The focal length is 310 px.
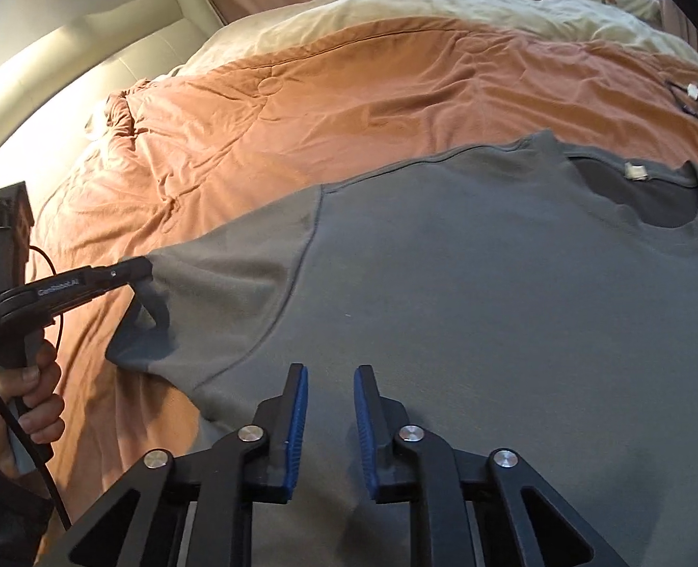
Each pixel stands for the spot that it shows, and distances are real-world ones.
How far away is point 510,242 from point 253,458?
176 millimetres

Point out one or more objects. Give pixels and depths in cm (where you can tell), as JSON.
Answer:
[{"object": "padded headboard", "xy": [3, 119]}, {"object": "orange bedspread", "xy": [334, 104]}, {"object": "grey T-shirt", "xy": [487, 282], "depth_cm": 16.9}]

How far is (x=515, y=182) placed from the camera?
20.2cm

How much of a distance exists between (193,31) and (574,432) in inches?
52.03

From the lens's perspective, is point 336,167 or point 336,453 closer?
point 336,453

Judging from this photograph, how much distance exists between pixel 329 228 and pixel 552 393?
175mm

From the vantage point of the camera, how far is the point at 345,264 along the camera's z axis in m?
0.204

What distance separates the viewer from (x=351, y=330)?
0.180 m

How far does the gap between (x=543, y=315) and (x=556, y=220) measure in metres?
0.070

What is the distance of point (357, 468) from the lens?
0.135 m

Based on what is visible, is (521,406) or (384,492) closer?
(384,492)

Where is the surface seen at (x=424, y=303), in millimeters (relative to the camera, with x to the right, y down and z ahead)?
(42, 11, 174)

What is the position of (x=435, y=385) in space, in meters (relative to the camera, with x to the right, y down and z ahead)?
(0.043, 0.050, 0.150)

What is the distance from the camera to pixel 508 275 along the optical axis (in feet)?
0.546

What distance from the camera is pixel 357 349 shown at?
0.566ft

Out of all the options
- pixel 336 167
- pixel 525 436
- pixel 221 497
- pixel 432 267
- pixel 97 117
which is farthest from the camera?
pixel 97 117

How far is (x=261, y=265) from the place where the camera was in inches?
8.68

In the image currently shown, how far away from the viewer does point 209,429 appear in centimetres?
16.8
